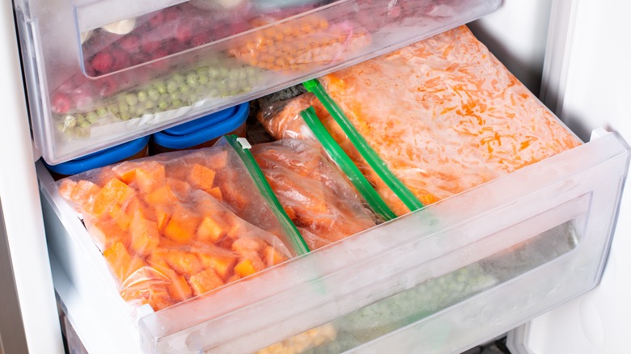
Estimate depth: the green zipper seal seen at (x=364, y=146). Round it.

around 111 cm

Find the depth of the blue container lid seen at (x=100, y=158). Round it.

around 108 cm

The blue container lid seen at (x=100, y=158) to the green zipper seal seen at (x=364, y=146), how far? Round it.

around 24 cm

